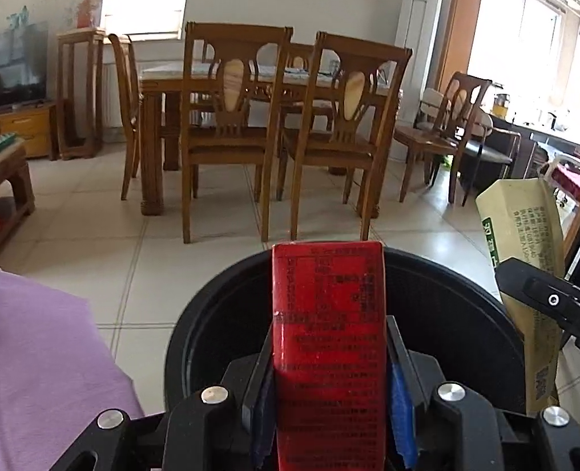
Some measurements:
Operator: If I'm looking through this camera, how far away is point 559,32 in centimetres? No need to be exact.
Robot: 311 cm
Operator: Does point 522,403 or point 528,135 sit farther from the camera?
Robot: point 528,135
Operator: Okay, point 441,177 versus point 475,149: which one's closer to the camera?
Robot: point 475,149
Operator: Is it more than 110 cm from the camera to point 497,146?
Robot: yes
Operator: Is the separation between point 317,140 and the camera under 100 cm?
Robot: no
